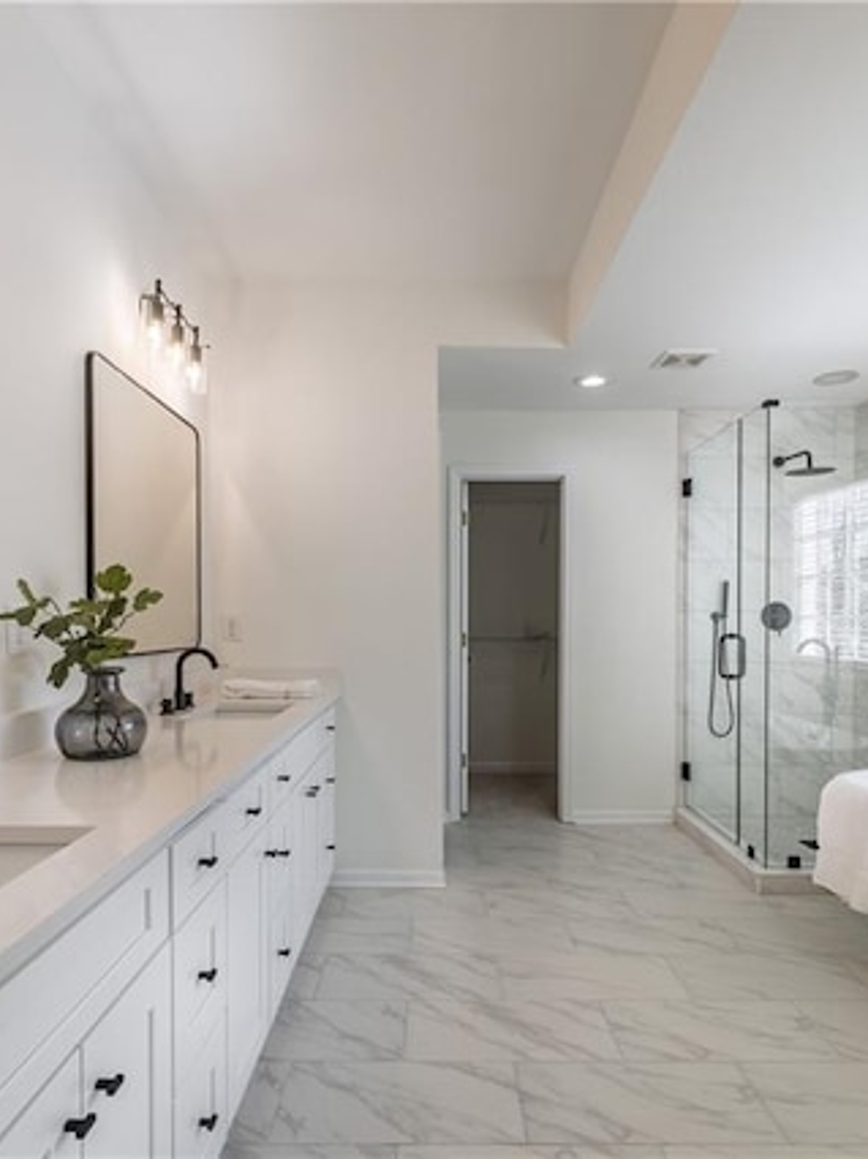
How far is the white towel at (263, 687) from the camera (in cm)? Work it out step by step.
Endpoints: (220, 688), (318, 688)
Real size ≈ 37.2 cm
Size in the image = 318 - 220 = 98 px
Focal length ≈ 770 px
Depth = focal length * real size / size in the image = 770 * 37.2 / 98 = 292.3 cm
